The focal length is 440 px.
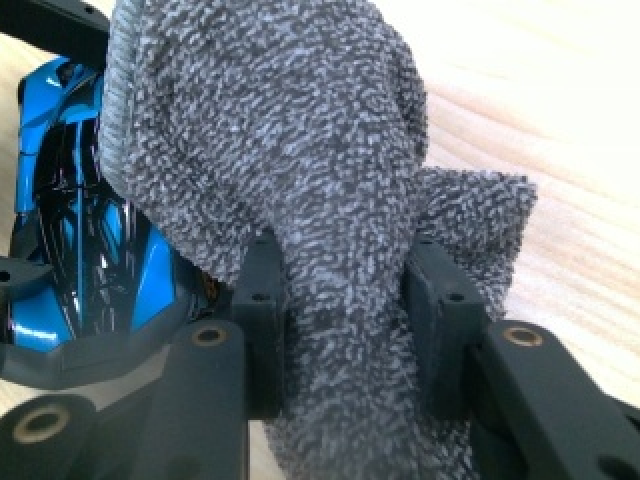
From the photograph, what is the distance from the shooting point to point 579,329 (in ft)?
0.469

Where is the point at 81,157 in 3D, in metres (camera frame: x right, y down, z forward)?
(-0.081, -0.028, 0.143)

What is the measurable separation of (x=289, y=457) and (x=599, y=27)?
20.8 cm

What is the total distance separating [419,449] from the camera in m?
0.071

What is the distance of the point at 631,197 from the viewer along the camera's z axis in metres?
0.158

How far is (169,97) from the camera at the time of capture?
3.27 inches

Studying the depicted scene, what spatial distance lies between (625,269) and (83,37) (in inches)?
8.16

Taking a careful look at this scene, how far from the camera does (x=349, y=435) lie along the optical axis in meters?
0.070

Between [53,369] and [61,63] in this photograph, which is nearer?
[53,369]

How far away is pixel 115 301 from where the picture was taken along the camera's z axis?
0.422ft

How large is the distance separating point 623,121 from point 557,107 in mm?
24

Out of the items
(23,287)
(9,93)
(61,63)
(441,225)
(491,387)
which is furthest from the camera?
(9,93)

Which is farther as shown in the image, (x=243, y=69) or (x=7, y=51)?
(x=7, y=51)

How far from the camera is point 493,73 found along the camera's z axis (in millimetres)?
182

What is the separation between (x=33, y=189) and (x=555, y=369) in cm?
16.2

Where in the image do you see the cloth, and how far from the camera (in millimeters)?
(281,151), 80 millimeters

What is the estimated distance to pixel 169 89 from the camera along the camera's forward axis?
82 mm

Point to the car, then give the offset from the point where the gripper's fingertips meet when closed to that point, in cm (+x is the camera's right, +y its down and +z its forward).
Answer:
[81, 231], offset (-8.0, -0.9, 2.2)

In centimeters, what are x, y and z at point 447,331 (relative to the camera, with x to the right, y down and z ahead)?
(1.9, 1.4, 6.7)
